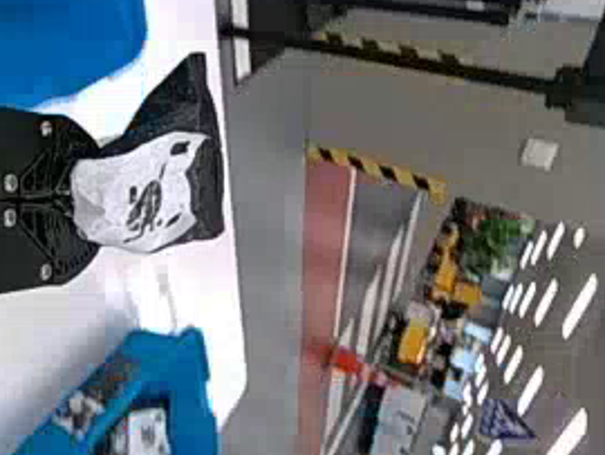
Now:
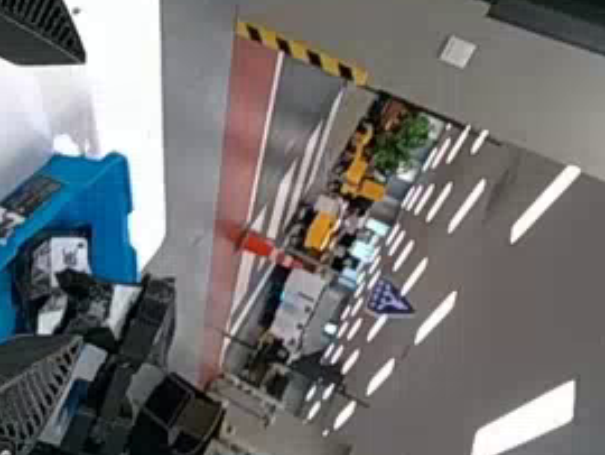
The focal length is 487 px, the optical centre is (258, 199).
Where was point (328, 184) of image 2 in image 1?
[417, 290]
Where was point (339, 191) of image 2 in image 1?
[430, 296]
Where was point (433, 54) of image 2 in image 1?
[514, 158]
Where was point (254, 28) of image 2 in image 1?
[325, 149]
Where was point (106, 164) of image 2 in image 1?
[181, 340]
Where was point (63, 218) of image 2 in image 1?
[141, 397]
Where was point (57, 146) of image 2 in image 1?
[135, 322]
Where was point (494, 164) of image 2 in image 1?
[603, 258]
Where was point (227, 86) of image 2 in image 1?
[303, 205]
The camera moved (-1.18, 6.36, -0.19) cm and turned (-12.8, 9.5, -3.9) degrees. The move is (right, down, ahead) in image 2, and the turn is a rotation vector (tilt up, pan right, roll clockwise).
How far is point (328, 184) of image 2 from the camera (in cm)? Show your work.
In image 1: (417, 290)
Lens distortion: small
Corrected for the turn = (417, 290) rotated by (12.8, -9.5, 3.9) degrees = (327, 186)
Disparity in y = 186 - 184 = 2 px, too small to triangulate
Estimated depth ≈ 1003.0 cm
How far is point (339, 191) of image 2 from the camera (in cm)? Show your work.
In image 1: (430, 296)
Lens distortion: small
Corrected for the turn = (430, 296) rotated by (12.8, -9.5, 3.9) degrees = (338, 192)
Disparity in x = 338 - 339 = -1 px, too small to triangulate
Estimated depth ≈ 1009.9 cm
